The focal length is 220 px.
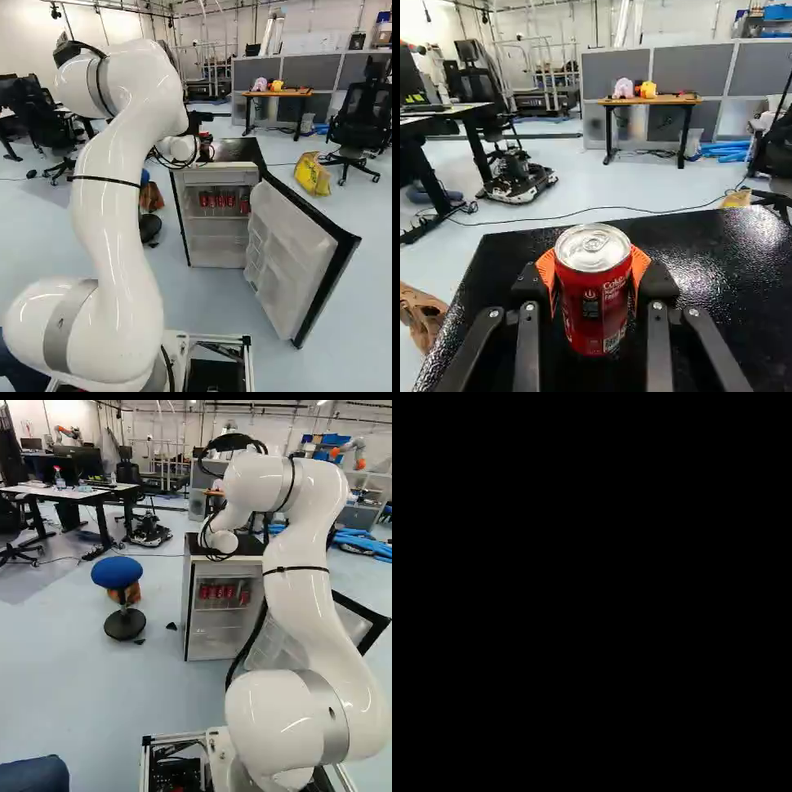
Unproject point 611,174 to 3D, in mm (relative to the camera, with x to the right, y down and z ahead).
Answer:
(174, -237, 2523)

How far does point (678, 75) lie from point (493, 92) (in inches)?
79.73

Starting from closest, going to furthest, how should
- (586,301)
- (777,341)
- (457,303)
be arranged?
1. (586,301)
2. (777,341)
3. (457,303)

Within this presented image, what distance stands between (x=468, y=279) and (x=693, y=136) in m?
2.927

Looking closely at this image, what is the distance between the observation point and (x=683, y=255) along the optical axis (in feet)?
0.940

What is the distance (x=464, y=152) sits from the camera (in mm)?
3442

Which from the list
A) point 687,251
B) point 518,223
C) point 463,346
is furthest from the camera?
point 518,223

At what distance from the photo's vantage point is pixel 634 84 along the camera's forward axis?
2652 millimetres

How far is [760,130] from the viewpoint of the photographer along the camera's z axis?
5.132 feet

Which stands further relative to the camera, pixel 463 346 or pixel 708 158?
pixel 708 158

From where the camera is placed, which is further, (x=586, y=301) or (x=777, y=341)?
(x=777, y=341)

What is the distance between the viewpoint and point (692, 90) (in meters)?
2.709

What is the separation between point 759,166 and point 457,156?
11.934 ft

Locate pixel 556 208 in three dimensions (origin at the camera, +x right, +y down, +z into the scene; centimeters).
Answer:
(-34.7, 11.3, 191.3)

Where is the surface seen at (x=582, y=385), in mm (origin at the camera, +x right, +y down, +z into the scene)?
(-11, 151, 162)

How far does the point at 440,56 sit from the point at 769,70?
26.595 feet

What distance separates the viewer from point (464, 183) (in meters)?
2.445

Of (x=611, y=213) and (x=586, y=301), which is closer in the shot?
(x=586, y=301)

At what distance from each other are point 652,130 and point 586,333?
3.037 m

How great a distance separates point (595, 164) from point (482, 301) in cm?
261.2

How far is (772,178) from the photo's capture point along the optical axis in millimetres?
1613

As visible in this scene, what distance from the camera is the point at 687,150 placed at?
9.129 feet

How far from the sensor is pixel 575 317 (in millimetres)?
157
